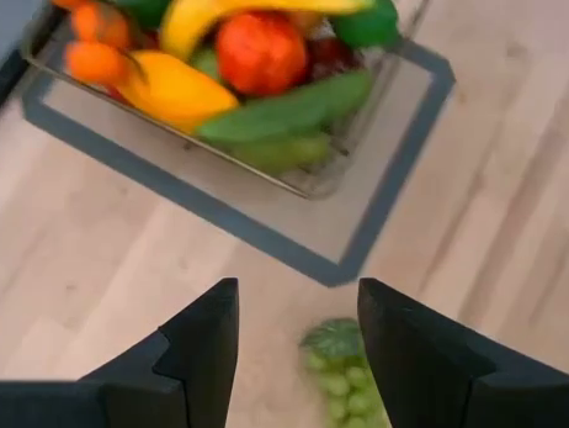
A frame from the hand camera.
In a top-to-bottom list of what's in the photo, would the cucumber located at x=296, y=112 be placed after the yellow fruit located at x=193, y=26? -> yes
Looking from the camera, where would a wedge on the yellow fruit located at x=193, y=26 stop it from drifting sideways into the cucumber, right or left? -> right
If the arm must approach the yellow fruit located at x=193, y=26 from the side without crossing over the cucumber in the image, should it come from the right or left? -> left
